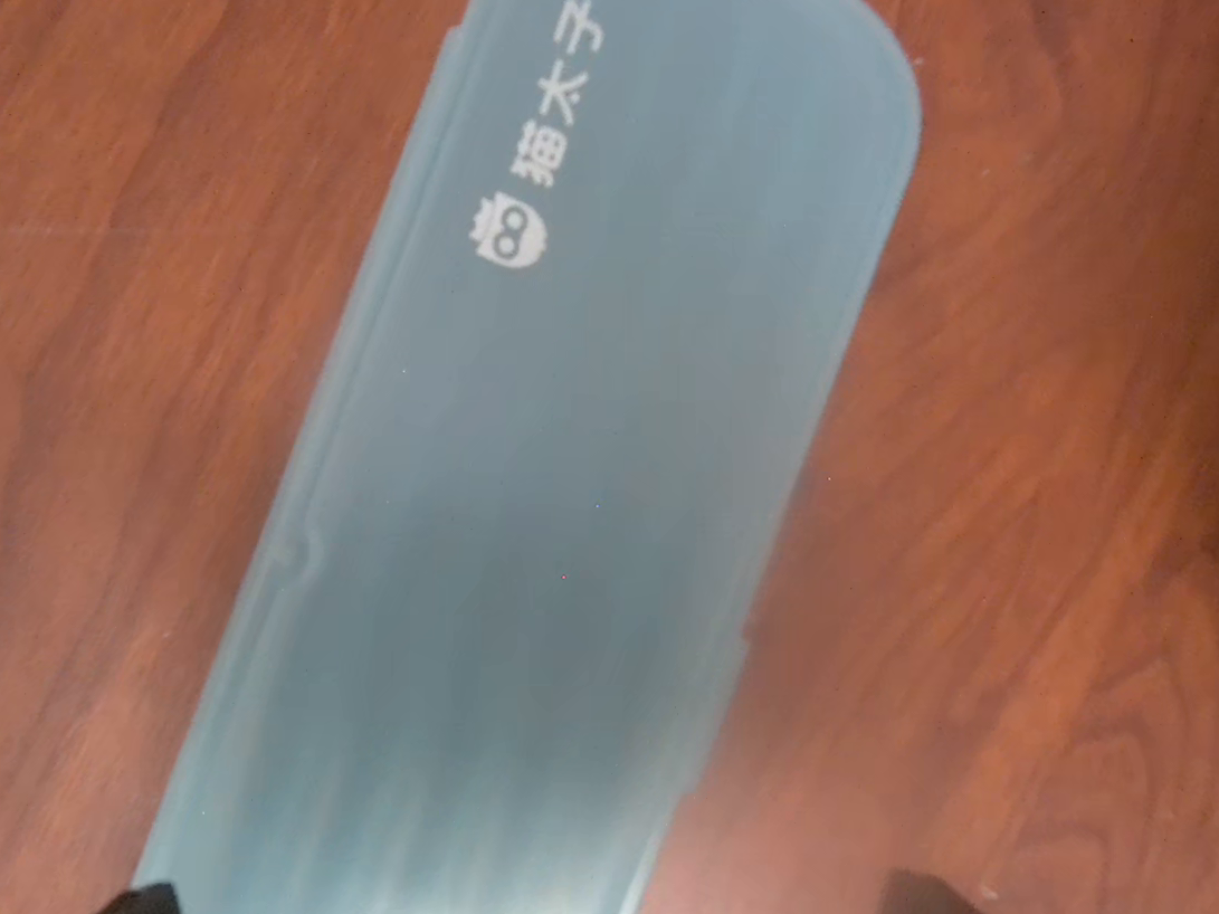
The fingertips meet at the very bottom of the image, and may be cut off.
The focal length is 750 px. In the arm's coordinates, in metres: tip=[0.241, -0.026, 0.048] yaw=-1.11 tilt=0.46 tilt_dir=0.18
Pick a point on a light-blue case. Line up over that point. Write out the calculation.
Light-blue case: at (475, 674)
Spot straight below the gripper: (514, 801)
Error right in the picture ~ -0.007 m
Error up in the picture ~ 0.020 m
Picture right, in the arm's axes = (cos(yaw), sin(yaw)) = (cos(-1.11), sin(-1.11)) = (0.445, -0.896)
Picture up, in the arm's axes = (-sin(yaw), cos(yaw)) = (0.896, 0.445)
Move = error right * picture right + error up * picture up = -0.007 * (0.445, -0.896) + 0.020 * (0.896, 0.445) = (0.015, 0.015) m
Target = tip + move = (0.241, -0.026) + (0.015, 0.015) = (0.256, -0.011) m
Length of the move = sqrt(0.015**2 + 0.015**2) = 0.021 m
Already lined up (within 0.02 m)? 0.021 >= 0.02, so no
